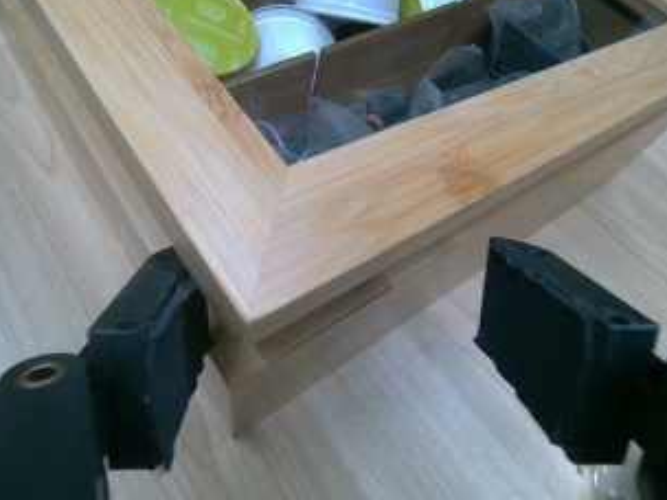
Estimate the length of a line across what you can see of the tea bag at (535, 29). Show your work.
Real size: about 3.8 cm
Opposite edges: (494, 41), (579, 17)
Size in pixels = sqrt((579 - 494)^2 + (41 - 17)^2) = 88 px
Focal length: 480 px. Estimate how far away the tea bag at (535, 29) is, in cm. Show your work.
Depth = focal length * real size / size in pixels = 480 * 3.8 / 88 = 20.7 cm
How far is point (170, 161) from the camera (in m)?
0.08
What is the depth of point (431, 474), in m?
0.17
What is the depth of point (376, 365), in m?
0.18
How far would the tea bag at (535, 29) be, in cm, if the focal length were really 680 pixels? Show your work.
Depth = focal length * real size / size in pixels = 680 * 3.8 / 88 = 29.4 cm
